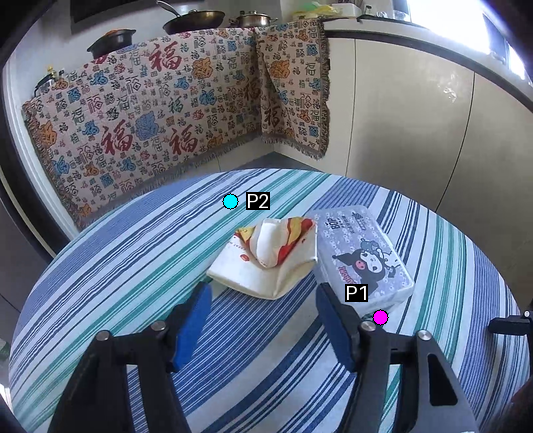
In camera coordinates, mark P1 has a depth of 4.7 inches.
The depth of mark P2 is 8.8 inches.
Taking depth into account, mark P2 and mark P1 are 7.3 inches apart.
